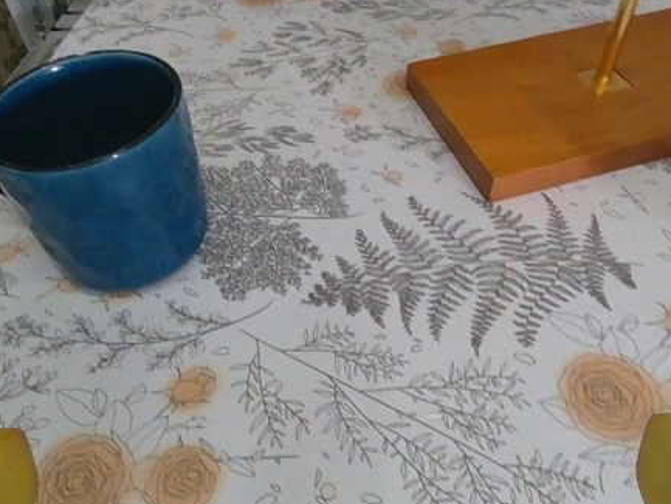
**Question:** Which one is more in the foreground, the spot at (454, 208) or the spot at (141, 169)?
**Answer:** spot at (141, 169)

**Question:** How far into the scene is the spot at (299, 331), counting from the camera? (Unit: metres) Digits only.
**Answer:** 0.279

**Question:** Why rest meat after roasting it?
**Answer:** Resting lets the juices settle back into the meat so it stays moist when cut.

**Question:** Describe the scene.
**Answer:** A dark blue cup stands on the left of a white tablecloth printed with grey ferns, leafy sprigs and orange flowers. At the upper right is a flat brown wooden board with a gold-coloured rod rising from it. Yellow gripper tips show at the lower left and right edges.

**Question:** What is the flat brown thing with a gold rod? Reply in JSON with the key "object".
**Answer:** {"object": "wooden board"}

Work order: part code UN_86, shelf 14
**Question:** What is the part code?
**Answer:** UN_86

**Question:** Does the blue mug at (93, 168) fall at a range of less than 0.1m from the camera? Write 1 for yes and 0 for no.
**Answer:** 0

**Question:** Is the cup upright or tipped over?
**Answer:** Upright

